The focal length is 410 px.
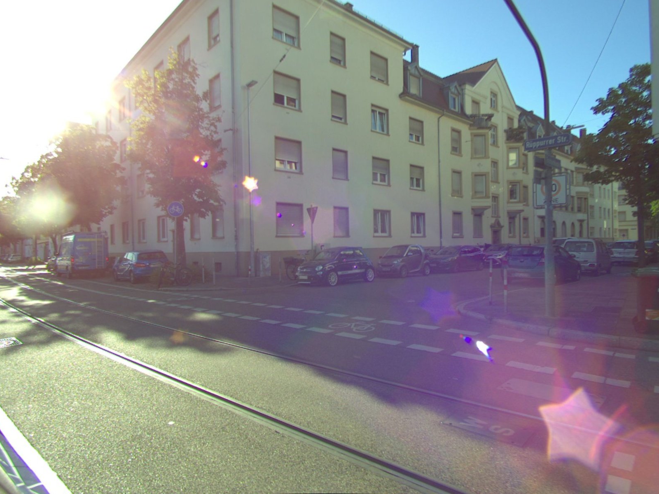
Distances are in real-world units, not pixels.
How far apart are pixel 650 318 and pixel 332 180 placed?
17.8 m

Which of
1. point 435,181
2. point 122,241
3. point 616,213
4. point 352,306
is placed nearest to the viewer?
point 352,306

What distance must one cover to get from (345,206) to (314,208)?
545 cm

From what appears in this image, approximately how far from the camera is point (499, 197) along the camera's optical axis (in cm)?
3725

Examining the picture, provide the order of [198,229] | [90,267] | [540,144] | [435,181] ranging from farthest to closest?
1. [435,181]
2. [90,267]
3. [198,229]
4. [540,144]

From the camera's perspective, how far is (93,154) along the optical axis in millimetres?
27177

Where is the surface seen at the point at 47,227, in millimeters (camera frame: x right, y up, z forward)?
(-25603, 1759, 37286)

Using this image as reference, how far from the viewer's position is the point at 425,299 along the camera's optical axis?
37.3 feet

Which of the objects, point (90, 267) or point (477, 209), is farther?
point (477, 209)

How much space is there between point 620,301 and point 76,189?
28.7 metres

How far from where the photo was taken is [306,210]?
21.4m

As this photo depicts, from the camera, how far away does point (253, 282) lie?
57.6 feet

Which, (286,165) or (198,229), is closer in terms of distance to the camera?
(286,165)

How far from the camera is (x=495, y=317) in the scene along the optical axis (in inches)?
299

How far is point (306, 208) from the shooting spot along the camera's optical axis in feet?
70.3

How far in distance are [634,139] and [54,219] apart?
1688 inches

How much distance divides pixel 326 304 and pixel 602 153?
1652 centimetres

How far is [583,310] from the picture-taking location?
8.11 m

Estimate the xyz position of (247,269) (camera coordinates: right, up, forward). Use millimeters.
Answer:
(-3763, -1016, 18910)

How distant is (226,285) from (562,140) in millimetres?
12710

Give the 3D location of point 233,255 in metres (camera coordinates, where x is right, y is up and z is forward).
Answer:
(-4.53, -0.37, 19.43)

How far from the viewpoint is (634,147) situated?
16.0 meters
